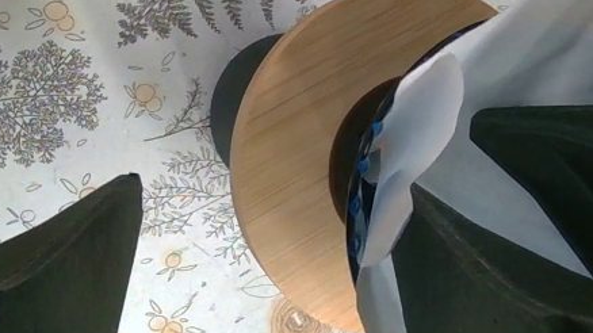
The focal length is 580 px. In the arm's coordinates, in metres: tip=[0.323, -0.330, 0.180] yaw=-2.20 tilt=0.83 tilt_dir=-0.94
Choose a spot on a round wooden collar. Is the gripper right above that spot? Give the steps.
Round wooden collar: pixel (352, 46)
Where the gripper would land: (235, 166)
Error right in the picture ~ 0.037 m
Error up in the picture ~ 0.036 m
Picture right, in the arm's axes = (cos(yaw), sin(yaw)) = (cos(-2.20), sin(-2.20)) = (-0.589, -0.808)
Picture up, in the arm's axes = (-sin(yaw), cos(yaw)) = (0.808, -0.589)
Move = error right * picture right + error up * picture up = 0.037 * (-0.589, -0.808) + 0.036 * (0.808, -0.589) = (0.007, -0.051) m
New position = tip + move = (0.323, -0.330) + (0.007, -0.051) = (0.330, -0.381) m
Length of the move = sqrt(0.007**2 + (-0.051)**2) = 0.051 m
Lined up (within 0.02 m)? 0.051 >= 0.02, so no
